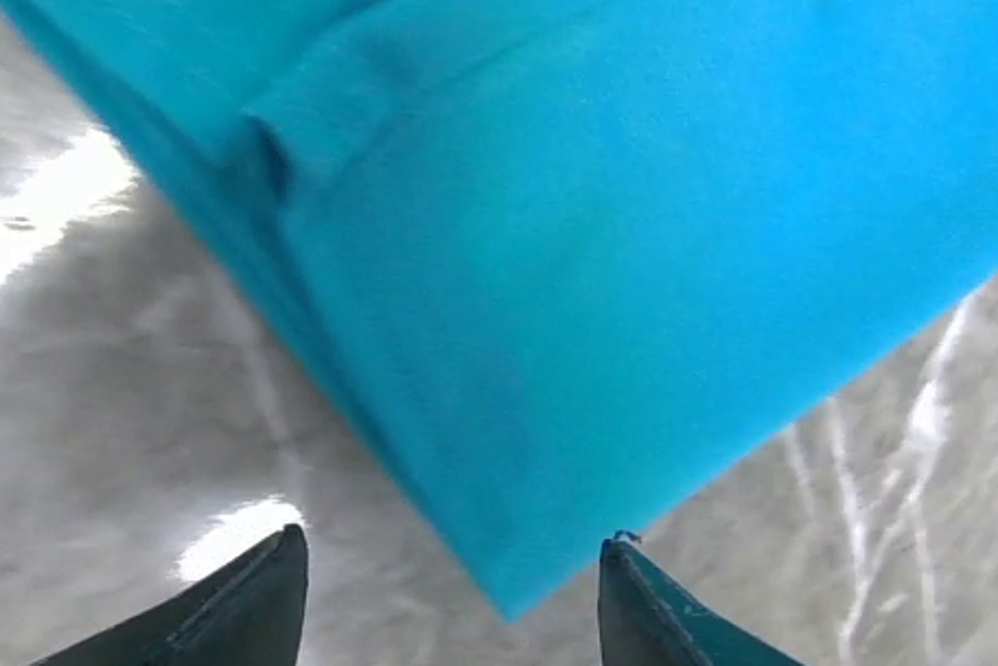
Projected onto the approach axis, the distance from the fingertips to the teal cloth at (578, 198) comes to 6.7 cm.
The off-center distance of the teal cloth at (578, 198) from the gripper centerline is 2.4 cm to the right.
